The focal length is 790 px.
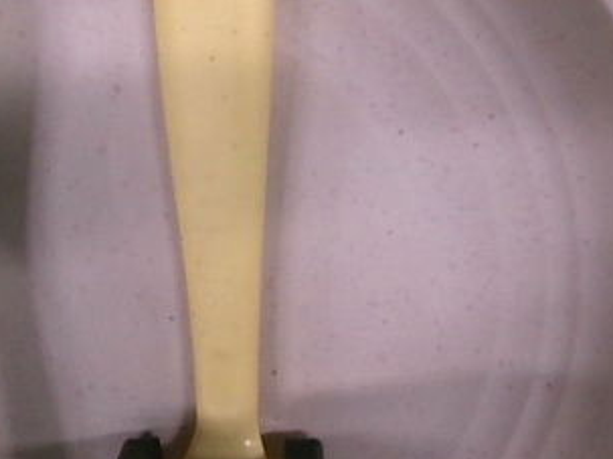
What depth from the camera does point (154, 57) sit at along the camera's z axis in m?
0.144

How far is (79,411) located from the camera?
0.519ft

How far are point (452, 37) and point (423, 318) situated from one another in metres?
0.055

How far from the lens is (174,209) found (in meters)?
0.150

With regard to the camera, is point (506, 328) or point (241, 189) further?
point (506, 328)

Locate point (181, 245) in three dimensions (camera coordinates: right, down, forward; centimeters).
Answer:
(-2.5, 0.3, 15.2)

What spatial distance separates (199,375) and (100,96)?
0.055m

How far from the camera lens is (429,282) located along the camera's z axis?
15.6 cm

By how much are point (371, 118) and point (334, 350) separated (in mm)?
47

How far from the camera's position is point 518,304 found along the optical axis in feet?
0.517

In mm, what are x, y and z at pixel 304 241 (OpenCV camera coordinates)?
(-1, 2, 153)

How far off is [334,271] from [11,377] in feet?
0.223

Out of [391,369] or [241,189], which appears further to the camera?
[391,369]

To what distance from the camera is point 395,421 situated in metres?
0.162

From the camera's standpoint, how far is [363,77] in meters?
0.147

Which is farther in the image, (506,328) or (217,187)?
(506,328)

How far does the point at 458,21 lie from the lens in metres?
0.143

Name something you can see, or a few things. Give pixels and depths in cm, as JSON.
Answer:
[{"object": "fork", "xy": [215, 213], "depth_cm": 13.8}, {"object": "plate", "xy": [431, 213], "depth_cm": 15.3}]
